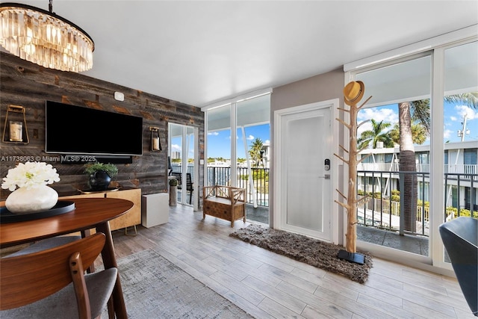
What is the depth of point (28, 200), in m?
1.148
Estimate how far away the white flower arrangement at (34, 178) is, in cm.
114.1
